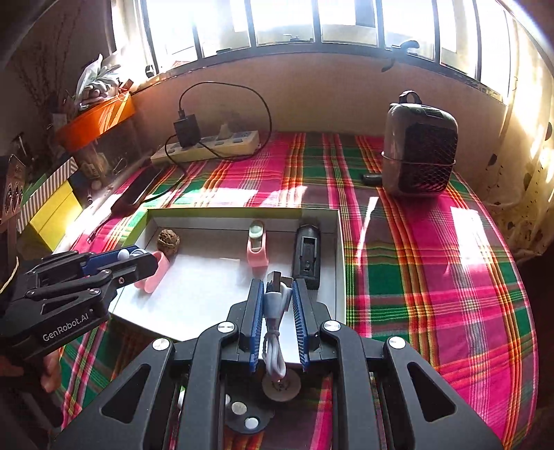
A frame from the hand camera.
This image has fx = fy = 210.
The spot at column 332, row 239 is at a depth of 22.6 centimeters.
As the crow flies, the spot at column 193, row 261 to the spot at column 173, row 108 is 47.1 centimeters.
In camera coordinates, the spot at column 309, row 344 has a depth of 7.0 centimeters.
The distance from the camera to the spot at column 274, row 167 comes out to 35.3 centimeters.
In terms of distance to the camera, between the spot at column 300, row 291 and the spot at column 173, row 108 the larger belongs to the spot at column 173, row 108.
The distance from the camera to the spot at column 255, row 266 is 20.7 centimeters.
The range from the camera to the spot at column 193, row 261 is 22.6 centimeters.
